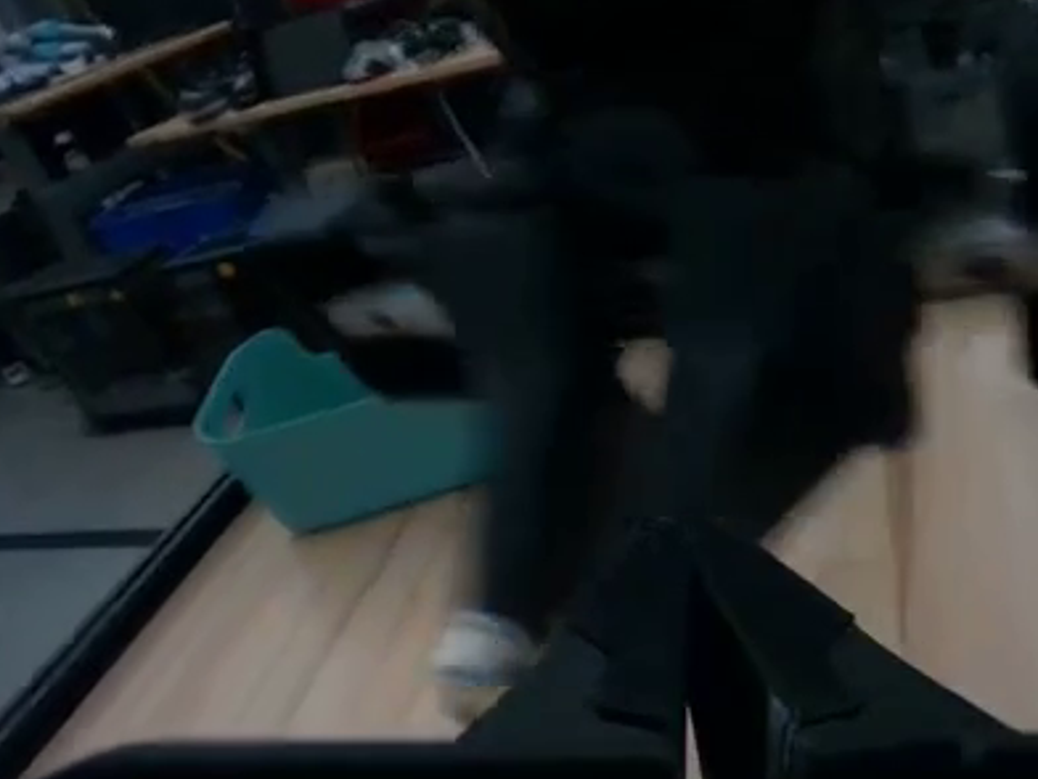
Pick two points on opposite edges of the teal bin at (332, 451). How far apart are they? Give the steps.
Actual size ≈ 14.7 cm
Edge pixels: (205, 400), (443, 489)
Apparent size = √((443 − 205)² + (489 − 400)²) = 254 px
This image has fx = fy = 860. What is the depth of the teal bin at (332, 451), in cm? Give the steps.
Distance from the camera = focal length × actual size ÷ apparent size = 860 × 14.7 ÷ 254 = 49.8 cm
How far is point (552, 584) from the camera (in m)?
0.121
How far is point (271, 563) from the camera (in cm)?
47.9
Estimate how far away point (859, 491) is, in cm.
39.2
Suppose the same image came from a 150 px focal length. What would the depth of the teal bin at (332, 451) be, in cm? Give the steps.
Distance from the camera = focal length × actual size ÷ apparent size = 150 × 14.7 ÷ 254 = 8.7 cm
